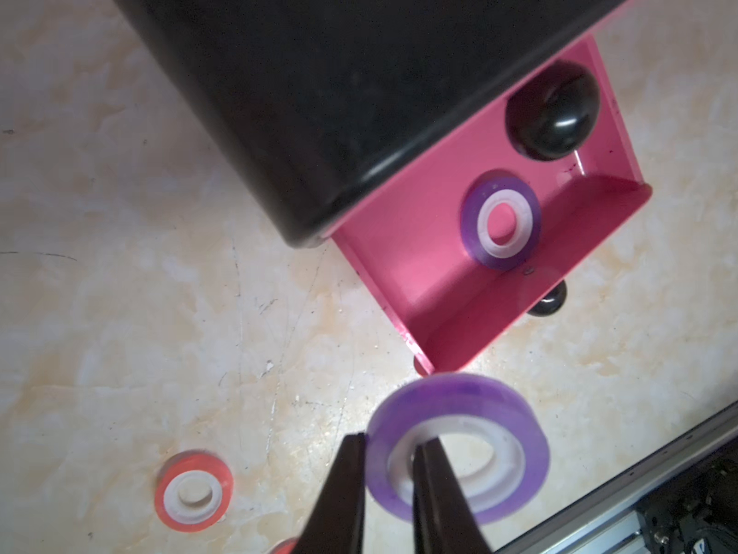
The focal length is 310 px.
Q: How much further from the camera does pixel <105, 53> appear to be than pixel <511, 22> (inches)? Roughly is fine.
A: Approx. 6 inches.
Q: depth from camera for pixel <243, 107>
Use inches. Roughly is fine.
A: Approx. 3 inches.
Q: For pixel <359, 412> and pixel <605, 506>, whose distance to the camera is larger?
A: Pixel <605, 506>.
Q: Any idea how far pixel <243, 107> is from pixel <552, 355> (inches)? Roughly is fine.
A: Approx. 12 inches.
